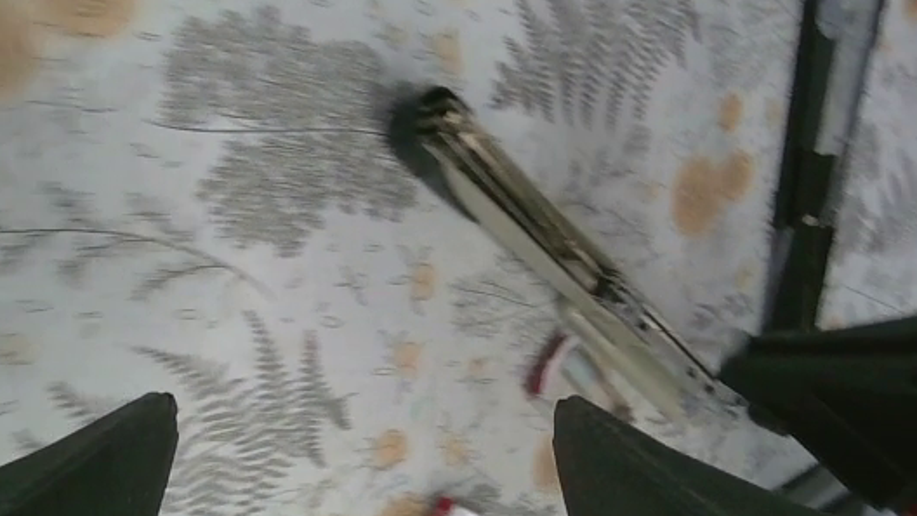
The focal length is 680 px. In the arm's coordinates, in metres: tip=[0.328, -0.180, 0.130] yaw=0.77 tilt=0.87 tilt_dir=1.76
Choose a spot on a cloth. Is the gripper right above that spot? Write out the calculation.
Cloth: at (108, 174)
Where the gripper would land: (186, 318)
Offset right in the picture ≈ -0.024 m
Offset up in the picture ≈ 0.051 m
Picture right, in the arm's axes = (cos(yaw), sin(yaw)) = (cos(0.77), sin(0.77)) = (0.718, 0.696)
Picture up, in the arm's axes = (-sin(yaw), cos(yaw)) = (-0.696, 0.718)
Move = offset right · picture right + offset up · picture up = -0.024 · (0.718, 0.696) + 0.051 · (-0.696, 0.718) = (-0.053, 0.020) m
Target = tip + move = (0.328, -0.180) + (-0.053, 0.020) = (0.275, -0.160) m
Distance to move = √((-0.053)² + 0.020²) = 0.057 m
Lined up (within 0.02 m)? 0.057 ≥ 0.02, so no
